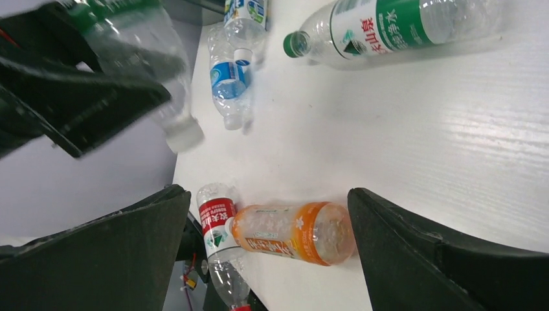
Measured left/right from the fingertips, the orange bottle at (295, 232) sits 2.6 cm right.
Measured at the fingertips, my distance to the red-labelled bottle at (216, 227) is 33.0 cm.
The scene depth at the orange bottle at (295, 232) is 28.6 cm.
